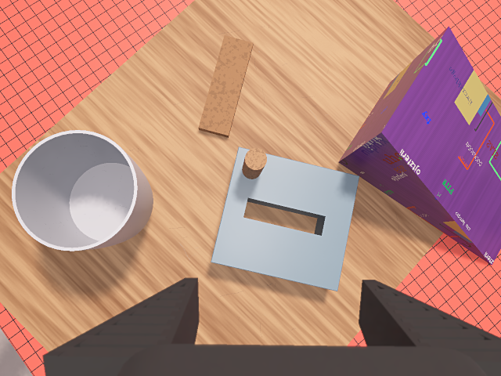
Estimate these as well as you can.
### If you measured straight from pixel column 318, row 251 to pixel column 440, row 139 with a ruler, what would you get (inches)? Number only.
4.8

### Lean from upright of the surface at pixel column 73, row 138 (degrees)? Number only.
0

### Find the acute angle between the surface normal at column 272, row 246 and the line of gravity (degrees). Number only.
0

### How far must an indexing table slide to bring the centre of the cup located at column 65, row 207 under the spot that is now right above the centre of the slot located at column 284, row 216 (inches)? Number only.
5.7

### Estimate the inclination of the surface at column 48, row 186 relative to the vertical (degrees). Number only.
3

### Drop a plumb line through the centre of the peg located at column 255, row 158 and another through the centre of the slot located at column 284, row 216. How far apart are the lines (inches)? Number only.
1.8

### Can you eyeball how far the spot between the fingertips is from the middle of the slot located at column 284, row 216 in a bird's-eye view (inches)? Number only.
2.0

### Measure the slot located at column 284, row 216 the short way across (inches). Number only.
0.6

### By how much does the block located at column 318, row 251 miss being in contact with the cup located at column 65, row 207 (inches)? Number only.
2.2

